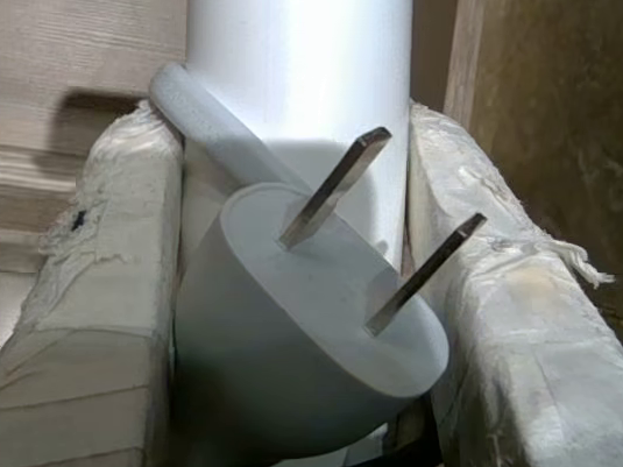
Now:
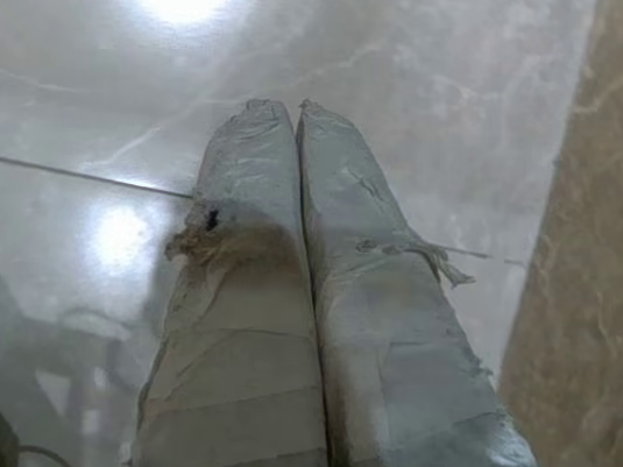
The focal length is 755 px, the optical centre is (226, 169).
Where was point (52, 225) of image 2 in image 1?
out of view
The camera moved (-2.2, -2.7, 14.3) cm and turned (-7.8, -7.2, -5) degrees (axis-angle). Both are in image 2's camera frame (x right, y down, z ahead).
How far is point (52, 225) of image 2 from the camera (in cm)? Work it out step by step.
In image 1: out of view, so can't triangulate
Depth: about 64.2 cm
